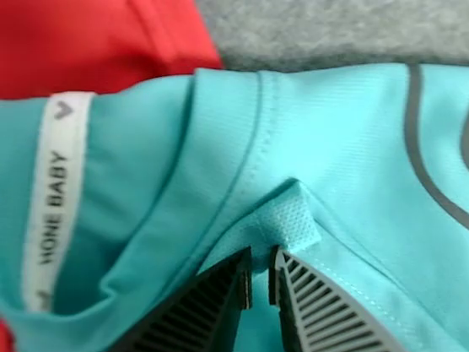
> Estimate depth: the white neck label. Give it in cm.
12.2 centimetres.
> real length of the white neck label, in cm?
7.1 centimetres.
